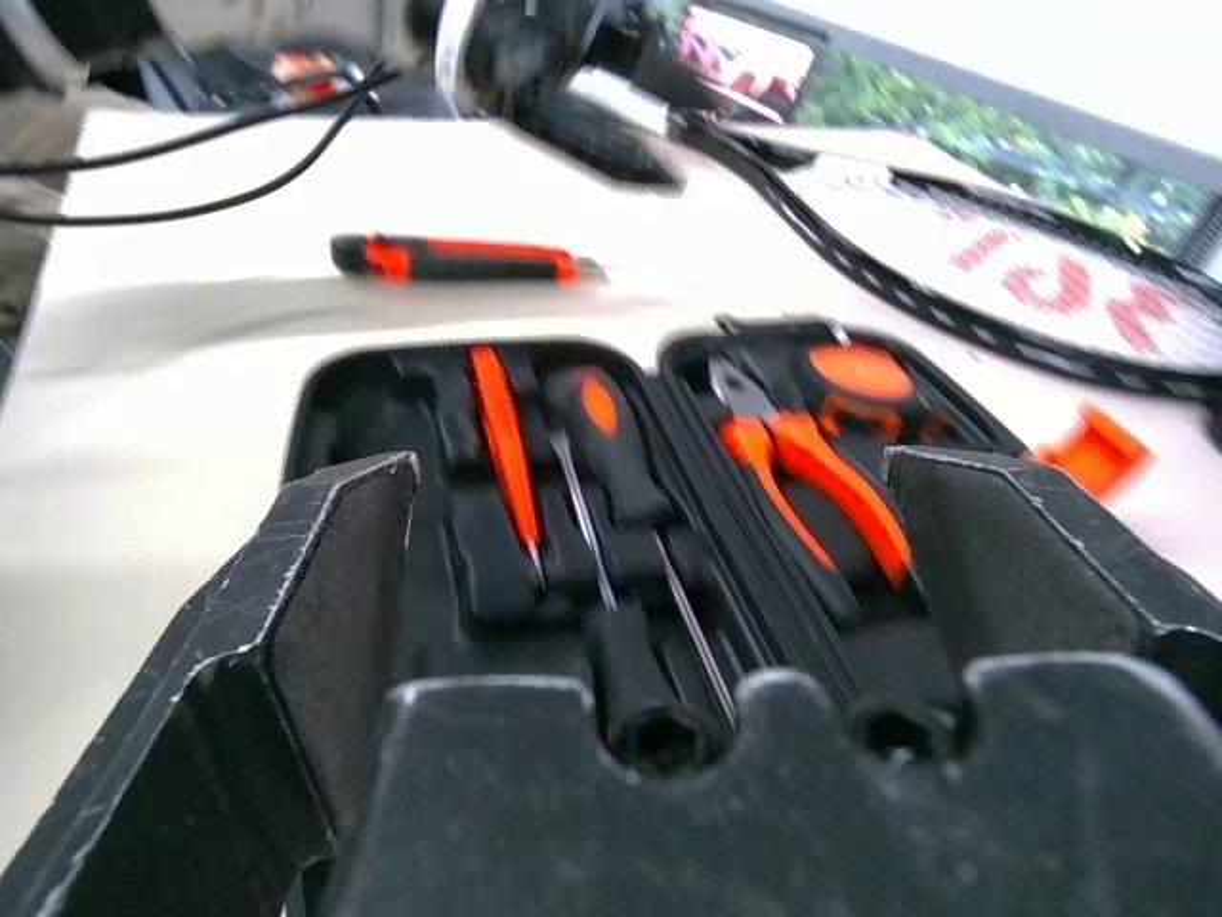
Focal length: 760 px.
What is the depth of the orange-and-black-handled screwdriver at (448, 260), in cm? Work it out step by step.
True size ≈ 15.6 cm
Edge pixels: (332, 255), (599, 268)
Apparent size = √((599 − 332)² + (268 − 255)²) = 267 px
Depth = focal length × true size / apparent size = 760 × 15.6 / 267 = 44.4 cm
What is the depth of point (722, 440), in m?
0.31
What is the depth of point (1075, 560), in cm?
6.5
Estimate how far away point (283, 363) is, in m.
0.34
